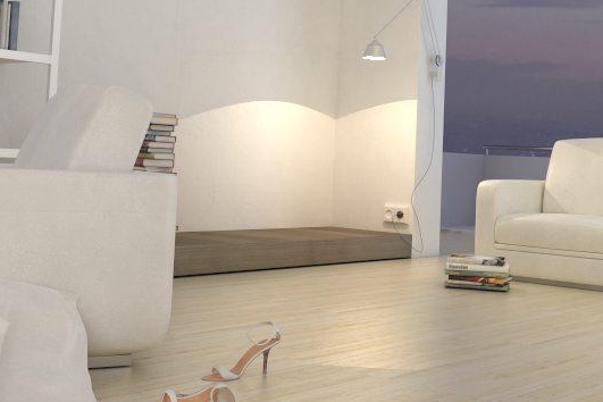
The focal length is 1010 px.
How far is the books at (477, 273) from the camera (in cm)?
537.9
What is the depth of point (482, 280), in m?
5.356
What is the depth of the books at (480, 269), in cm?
538.2
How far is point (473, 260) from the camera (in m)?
5.373
